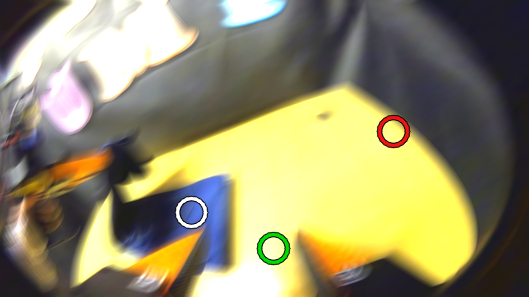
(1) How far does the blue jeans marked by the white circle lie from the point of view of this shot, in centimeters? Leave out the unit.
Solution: 30.1
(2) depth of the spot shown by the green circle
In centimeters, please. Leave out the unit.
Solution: 22.6
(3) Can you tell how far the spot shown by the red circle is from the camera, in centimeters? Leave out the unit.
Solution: 31.7
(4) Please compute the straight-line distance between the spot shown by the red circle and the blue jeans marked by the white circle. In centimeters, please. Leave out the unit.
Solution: 47.7
